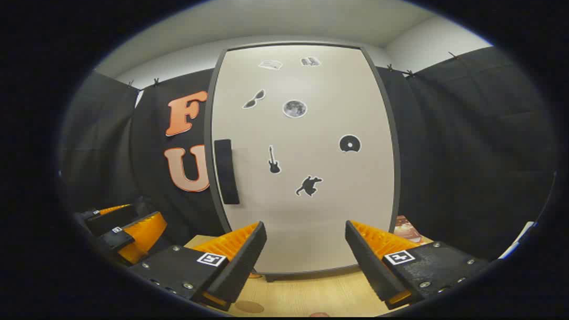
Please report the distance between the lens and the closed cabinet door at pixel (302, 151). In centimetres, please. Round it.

Estimated at 30 cm.

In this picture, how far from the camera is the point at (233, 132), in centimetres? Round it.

That's 30 cm.

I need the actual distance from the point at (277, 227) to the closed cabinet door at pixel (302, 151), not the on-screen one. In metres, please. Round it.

They're about 0.17 m apart.

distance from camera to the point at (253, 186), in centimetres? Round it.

Depth: 30 cm.

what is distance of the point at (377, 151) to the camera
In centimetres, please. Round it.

29 cm.

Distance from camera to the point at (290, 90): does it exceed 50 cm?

No.

